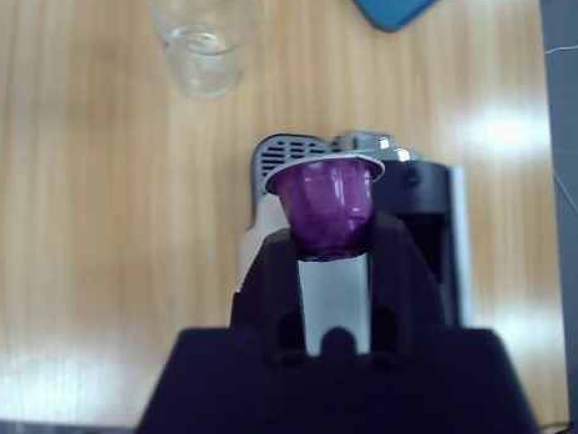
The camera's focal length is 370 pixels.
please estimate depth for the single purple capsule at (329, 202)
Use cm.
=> around 10 centimetres
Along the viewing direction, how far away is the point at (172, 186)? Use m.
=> around 0.35 metres
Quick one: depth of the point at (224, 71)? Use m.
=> around 0.34 metres
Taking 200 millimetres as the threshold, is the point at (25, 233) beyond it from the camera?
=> yep
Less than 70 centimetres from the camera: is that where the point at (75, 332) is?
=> yep
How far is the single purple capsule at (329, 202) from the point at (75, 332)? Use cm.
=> around 30 centimetres
